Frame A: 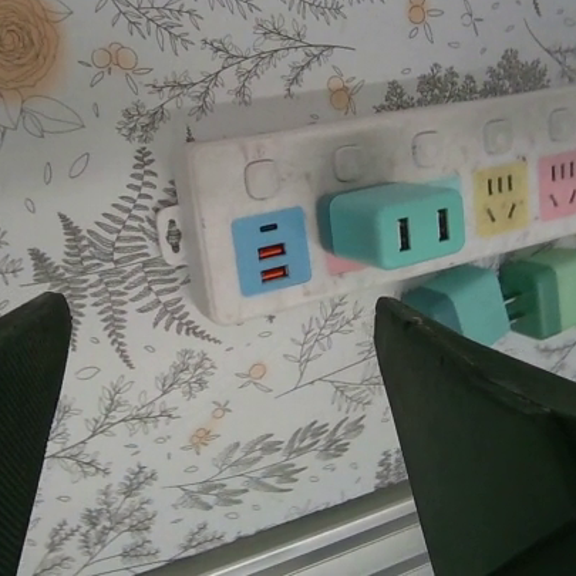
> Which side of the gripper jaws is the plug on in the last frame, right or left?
right
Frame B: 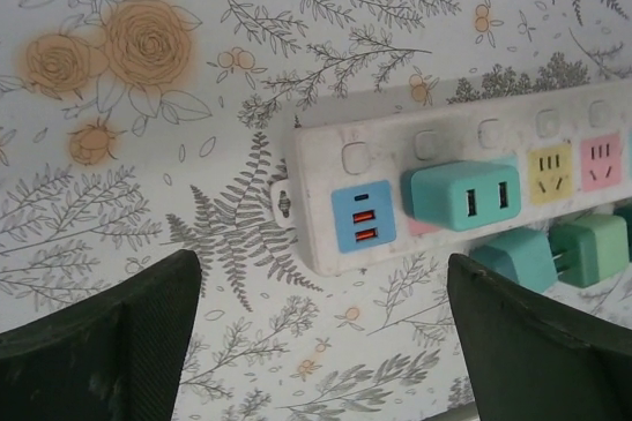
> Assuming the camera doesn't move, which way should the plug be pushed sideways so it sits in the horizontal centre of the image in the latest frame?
left
